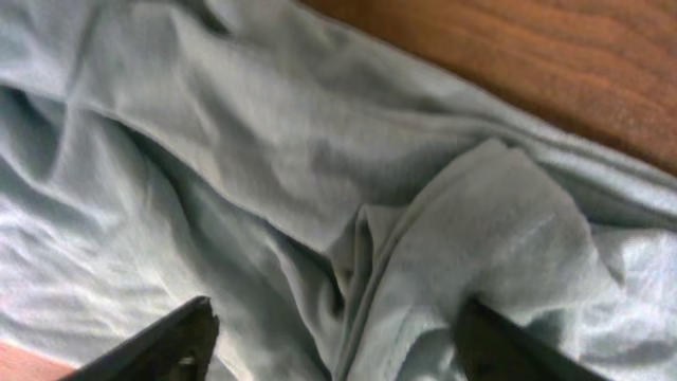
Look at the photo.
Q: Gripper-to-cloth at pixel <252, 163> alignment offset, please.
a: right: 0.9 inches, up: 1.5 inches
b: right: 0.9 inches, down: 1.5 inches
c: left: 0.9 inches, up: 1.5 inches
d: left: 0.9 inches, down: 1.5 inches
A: c
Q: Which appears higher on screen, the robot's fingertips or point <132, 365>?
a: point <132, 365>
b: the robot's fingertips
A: b
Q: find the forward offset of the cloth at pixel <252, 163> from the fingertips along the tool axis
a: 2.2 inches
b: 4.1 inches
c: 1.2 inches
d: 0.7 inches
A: d
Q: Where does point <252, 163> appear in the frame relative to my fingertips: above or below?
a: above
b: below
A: a
